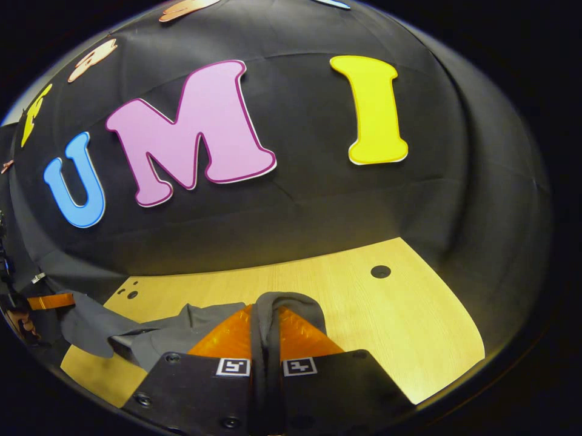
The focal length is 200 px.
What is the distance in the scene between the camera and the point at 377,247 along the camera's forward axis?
53.7 centimetres

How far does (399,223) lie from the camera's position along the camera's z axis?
51.7 centimetres

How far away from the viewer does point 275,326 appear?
0.110 m

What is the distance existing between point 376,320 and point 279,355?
1.061ft

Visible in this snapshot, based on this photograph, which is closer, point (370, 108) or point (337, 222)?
point (370, 108)

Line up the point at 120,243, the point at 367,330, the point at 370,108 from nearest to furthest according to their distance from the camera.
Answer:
the point at 367,330 < the point at 370,108 < the point at 120,243

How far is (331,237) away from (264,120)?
1.200 ft

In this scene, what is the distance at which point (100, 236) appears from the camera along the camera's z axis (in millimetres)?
401

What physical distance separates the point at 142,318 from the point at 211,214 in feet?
1.434

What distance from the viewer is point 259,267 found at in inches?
22.50

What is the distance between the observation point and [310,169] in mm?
397

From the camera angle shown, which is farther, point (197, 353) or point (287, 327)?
point (287, 327)

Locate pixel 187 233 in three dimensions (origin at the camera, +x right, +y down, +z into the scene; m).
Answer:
(-0.272, 0.046, 0.458)

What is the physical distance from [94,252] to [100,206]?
0.294 meters

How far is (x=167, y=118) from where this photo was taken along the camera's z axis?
0.940 ft

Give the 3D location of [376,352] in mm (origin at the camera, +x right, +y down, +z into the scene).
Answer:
(162, 256, 233)

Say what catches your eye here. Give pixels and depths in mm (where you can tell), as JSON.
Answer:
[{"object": "light wooden table", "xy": [387, 321], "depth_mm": 293}, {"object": "garment", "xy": [162, 336]}]

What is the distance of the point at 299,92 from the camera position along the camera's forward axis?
0.990 feet
